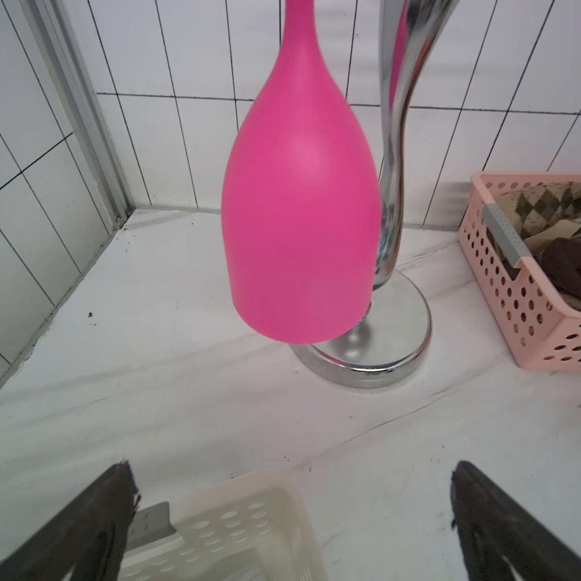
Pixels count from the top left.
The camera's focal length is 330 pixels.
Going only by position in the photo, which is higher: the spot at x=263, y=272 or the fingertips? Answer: The spot at x=263, y=272.
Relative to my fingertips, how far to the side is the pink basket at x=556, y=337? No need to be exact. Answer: Right by 9 inches.
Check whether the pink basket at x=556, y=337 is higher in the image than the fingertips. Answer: Yes.
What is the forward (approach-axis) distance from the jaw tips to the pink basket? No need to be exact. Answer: ~6 inches.
